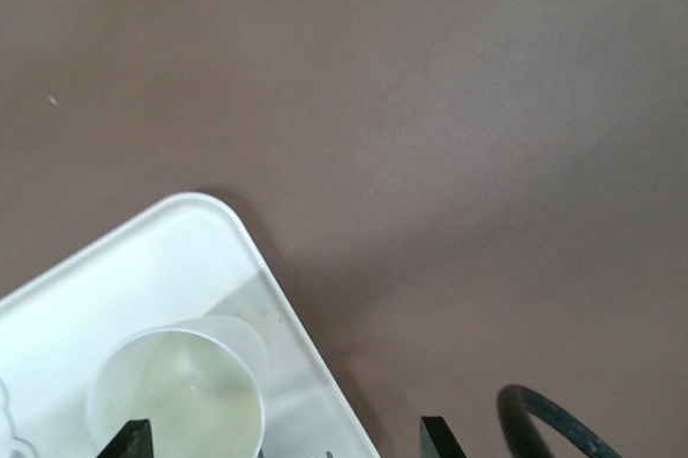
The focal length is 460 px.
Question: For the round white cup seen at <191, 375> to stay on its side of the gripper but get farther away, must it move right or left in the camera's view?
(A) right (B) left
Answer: (B)

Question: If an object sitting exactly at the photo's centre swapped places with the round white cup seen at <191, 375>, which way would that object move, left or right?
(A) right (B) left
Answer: (B)

